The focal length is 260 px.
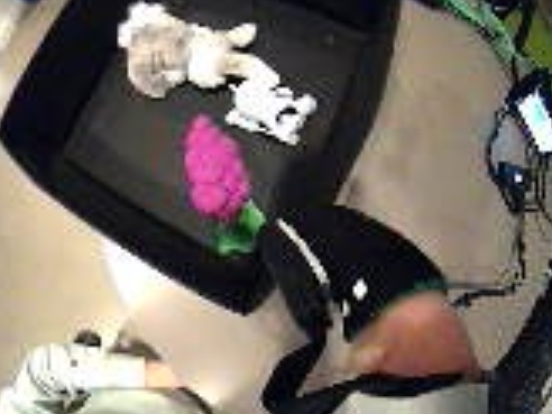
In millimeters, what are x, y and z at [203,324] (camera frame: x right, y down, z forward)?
(-91, 165, 335)

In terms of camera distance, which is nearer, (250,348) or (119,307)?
(250,348)

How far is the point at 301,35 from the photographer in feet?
1.110

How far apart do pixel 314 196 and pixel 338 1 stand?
28.1 centimetres

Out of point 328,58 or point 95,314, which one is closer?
point 328,58

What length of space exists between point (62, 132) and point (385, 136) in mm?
470

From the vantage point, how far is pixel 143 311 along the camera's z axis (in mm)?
329

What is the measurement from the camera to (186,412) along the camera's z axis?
449 mm

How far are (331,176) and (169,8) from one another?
368 mm

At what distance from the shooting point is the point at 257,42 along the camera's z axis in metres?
0.333

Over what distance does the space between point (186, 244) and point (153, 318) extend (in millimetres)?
137

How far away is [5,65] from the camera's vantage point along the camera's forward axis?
0.968 metres

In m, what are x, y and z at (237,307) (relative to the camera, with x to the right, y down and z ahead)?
(-0.027, 0.080, 0.198)

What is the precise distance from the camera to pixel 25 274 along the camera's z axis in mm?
989

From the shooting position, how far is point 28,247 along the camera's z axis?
39.04 inches

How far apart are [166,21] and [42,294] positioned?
1.537m

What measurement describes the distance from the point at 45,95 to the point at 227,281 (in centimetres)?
33.1

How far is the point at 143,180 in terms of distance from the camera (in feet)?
1.048

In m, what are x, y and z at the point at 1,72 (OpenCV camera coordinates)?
(-1.801, -0.954, 0.967)

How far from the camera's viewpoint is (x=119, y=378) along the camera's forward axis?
38.6 cm

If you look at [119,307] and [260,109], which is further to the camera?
[119,307]
